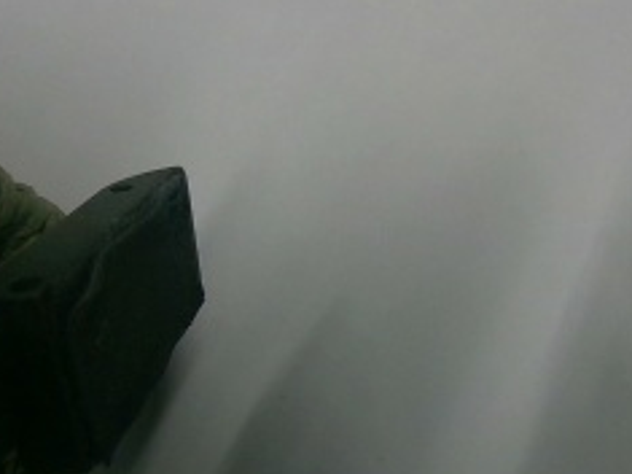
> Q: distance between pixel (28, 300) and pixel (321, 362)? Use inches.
~2.6 in
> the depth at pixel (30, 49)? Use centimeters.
~18.0 cm
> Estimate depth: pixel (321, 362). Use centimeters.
~12.1 cm
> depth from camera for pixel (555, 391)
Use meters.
~0.109 m
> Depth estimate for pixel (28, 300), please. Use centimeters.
~6.7 cm
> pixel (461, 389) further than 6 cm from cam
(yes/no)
yes
